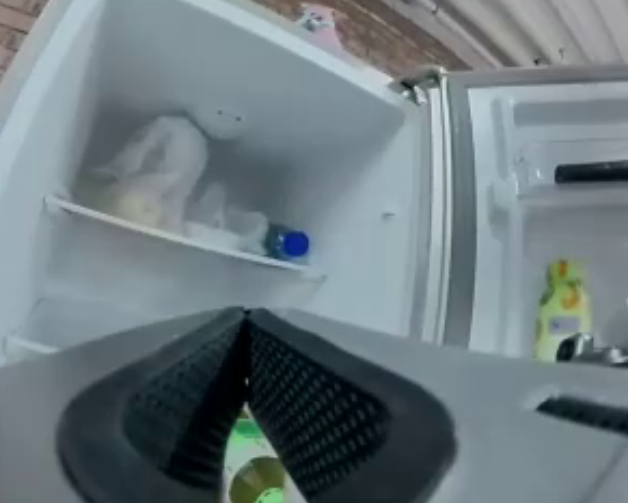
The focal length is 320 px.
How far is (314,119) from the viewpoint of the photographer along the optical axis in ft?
1.519

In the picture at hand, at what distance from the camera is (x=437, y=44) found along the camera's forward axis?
5.054 feet

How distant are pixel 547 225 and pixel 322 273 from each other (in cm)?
31.1

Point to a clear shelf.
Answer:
(175, 238)

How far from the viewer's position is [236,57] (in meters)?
0.331

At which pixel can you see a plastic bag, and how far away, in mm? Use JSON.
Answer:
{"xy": [152, 167], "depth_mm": 460}

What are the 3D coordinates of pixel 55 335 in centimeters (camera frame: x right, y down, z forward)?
(-47.4, 19.1, 52.0)

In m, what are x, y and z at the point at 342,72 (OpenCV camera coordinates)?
(0.041, -0.215, 0.362)

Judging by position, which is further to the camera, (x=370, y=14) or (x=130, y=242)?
(x=370, y=14)

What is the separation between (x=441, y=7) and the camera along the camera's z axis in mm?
1317

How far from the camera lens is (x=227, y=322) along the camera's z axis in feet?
0.341

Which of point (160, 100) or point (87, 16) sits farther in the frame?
point (160, 100)

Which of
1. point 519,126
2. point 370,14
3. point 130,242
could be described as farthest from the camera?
point 370,14

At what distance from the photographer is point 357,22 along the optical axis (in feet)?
3.883

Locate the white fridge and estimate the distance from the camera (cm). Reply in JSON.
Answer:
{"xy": [206, 150], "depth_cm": 49.8}

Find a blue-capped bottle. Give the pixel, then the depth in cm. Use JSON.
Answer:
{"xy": [285, 242], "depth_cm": 53.8}

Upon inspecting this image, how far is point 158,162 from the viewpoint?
18.00 inches

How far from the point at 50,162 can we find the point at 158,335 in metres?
0.320

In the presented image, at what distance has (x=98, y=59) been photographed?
0.290 meters

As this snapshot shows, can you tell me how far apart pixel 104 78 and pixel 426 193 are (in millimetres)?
477

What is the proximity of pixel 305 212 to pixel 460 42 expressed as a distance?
1.652 metres
